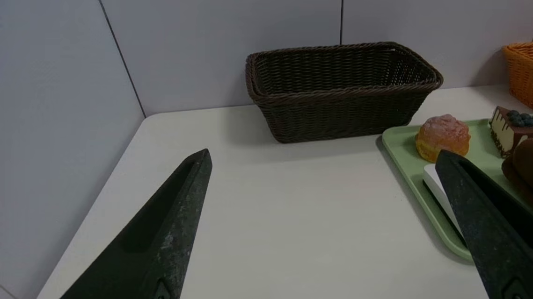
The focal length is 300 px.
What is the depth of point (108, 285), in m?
0.064
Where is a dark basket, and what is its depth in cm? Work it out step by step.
Pixel: (348, 90)
Edges: (252, 99), (442, 81)
Size in pixels = sqrt((442 - 252)**2 + (99 - 81)**2) = 191 px
True size ~ 27.6 cm
Depth = focal length * true size / size in pixels = 300 * 27.6 / 191 = 43.4 cm
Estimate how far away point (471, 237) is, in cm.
9.6
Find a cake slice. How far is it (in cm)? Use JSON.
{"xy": [516, 126], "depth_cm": 42.4}
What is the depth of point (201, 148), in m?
0.502
